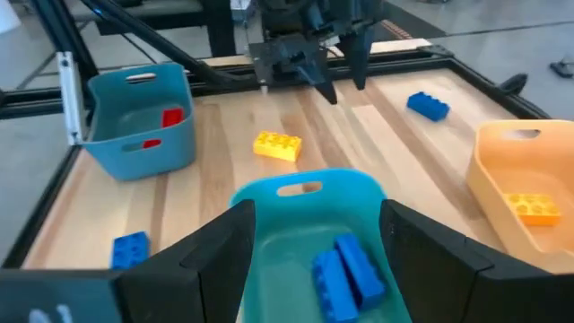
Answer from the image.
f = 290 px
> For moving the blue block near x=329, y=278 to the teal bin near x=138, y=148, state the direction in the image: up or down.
Up.
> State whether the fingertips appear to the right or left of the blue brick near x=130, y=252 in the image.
Right.
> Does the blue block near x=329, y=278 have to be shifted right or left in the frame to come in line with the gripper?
Left.
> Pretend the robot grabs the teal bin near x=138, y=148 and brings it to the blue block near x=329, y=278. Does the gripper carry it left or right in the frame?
Right.
